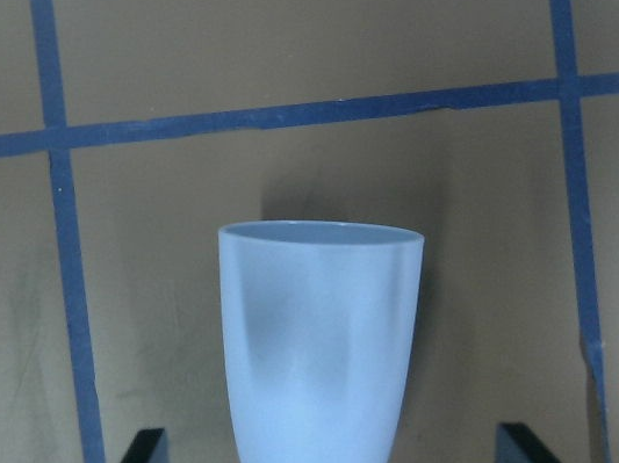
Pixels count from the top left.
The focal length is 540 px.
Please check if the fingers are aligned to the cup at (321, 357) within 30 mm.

Yes.

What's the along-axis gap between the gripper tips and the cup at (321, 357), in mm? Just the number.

27

